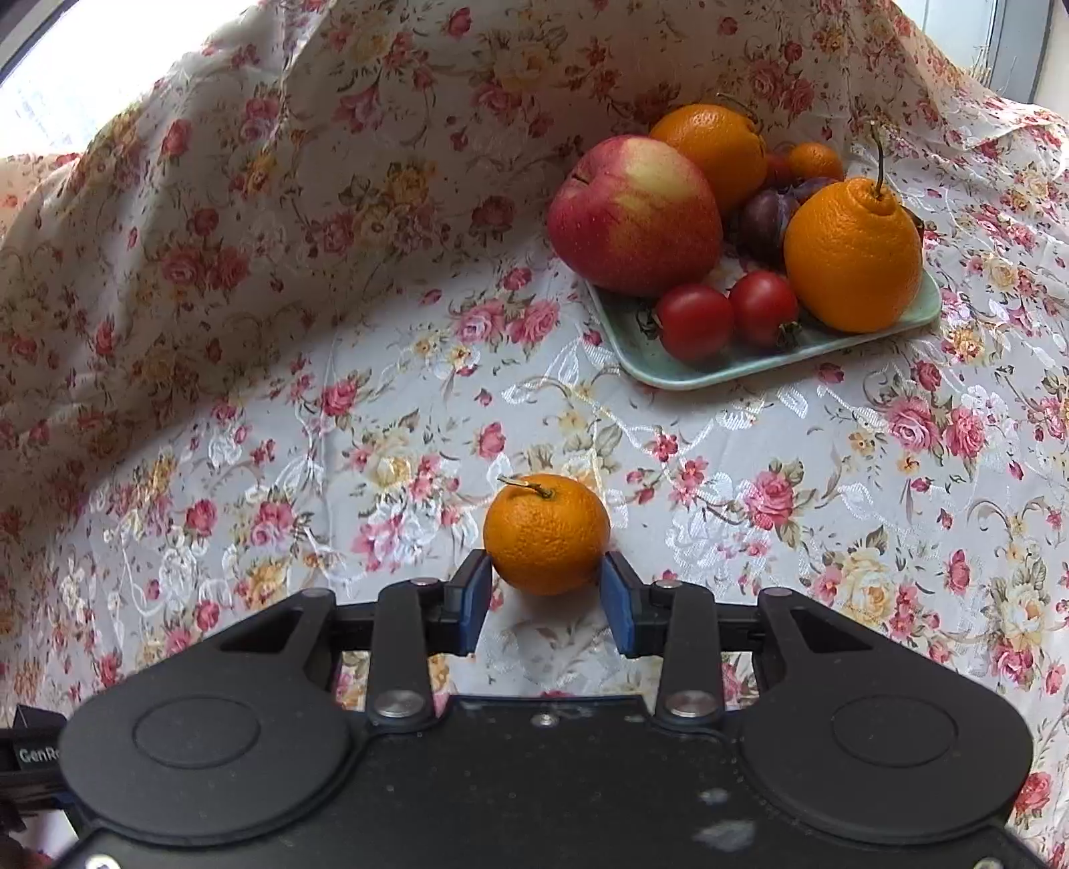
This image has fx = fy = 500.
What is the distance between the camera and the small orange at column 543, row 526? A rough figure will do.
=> 13 cm.
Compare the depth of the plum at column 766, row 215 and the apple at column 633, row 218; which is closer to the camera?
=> The apple.
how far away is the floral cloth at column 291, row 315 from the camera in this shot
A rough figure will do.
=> 27 cm.
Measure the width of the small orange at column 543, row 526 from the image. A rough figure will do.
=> 3 cm.
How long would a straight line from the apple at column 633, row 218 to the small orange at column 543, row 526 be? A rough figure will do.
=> 12 cm.
